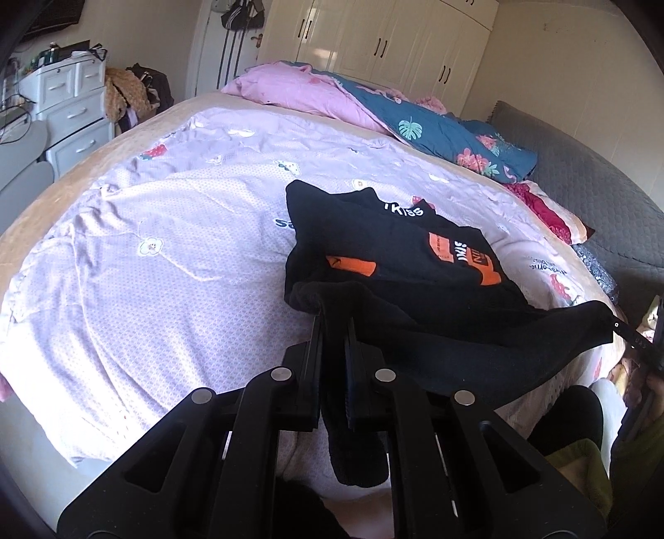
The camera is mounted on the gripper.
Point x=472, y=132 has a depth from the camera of 47.7 inches.
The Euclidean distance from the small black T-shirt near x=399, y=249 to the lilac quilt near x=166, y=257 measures 11.7 inches.
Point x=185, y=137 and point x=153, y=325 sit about 19.4 inches from each other.
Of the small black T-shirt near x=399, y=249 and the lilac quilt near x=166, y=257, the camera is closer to the lilac quilt.
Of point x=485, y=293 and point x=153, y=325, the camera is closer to point x=153, y=325.
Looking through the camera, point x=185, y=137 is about 18.6 inches away.
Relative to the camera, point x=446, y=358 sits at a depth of 5.6 inches.
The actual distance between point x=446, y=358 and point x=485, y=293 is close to 9.5 inches.
